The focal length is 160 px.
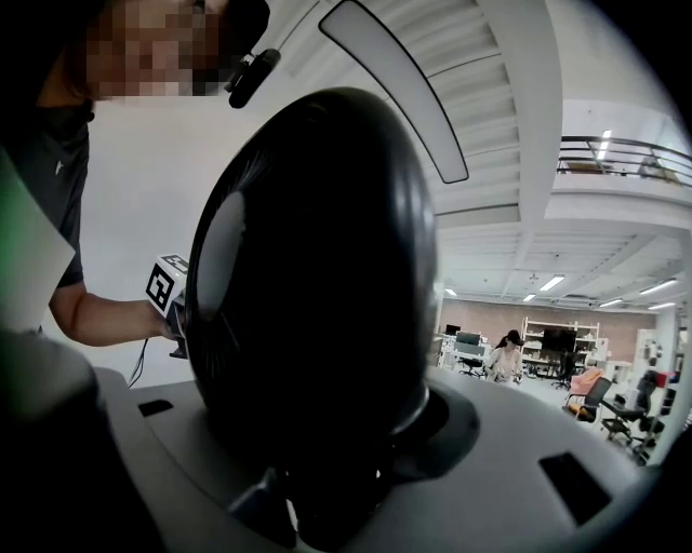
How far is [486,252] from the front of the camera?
2.341 meters

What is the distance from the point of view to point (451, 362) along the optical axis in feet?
12.552

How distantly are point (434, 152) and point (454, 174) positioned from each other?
0.224m

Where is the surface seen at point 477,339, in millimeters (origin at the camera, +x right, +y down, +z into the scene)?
(3148, 1512, 3166)

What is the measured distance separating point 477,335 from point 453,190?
3575mm

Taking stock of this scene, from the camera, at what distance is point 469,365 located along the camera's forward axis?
340.2 centimetres

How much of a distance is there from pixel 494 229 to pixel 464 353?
121.71 inches

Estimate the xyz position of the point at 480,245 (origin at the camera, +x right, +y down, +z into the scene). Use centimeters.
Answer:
(221.2, -51.9, 222.5)

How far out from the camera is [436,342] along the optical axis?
2.051 meters

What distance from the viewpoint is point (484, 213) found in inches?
57.17

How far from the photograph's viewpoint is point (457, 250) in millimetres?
2607

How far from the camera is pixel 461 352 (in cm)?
336.3

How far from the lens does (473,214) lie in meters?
1.554

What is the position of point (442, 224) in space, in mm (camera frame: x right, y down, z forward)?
(1204, -665, 1818)

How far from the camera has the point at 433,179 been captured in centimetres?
134.5
